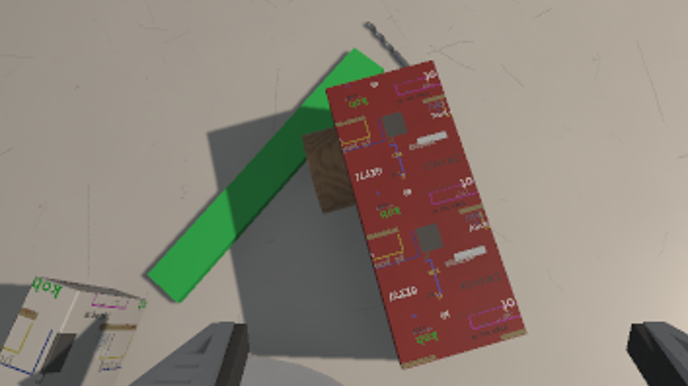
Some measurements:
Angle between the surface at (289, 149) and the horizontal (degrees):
0
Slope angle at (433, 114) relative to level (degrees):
0
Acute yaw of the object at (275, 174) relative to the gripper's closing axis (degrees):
50
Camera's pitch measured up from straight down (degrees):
14
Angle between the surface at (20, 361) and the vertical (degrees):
90
